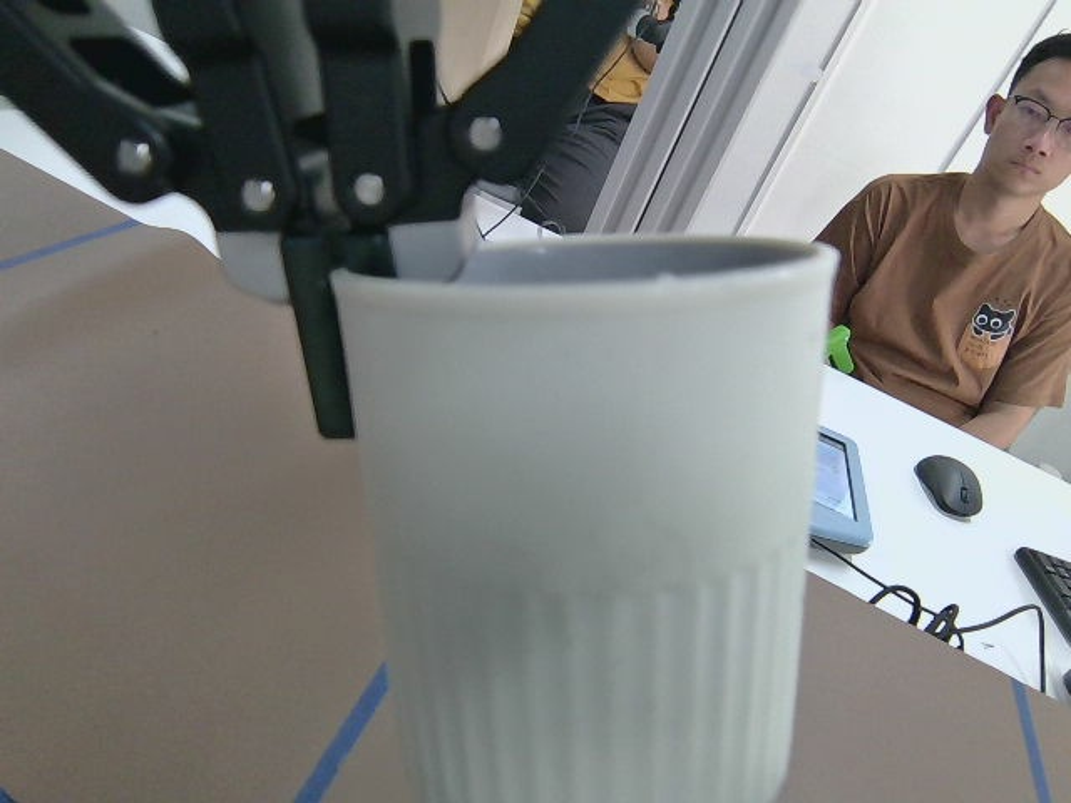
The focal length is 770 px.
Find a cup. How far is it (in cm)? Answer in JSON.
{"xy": [586, 410], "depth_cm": 11.7}
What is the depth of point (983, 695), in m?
0.556
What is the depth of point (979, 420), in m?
1.429
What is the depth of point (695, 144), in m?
0.470
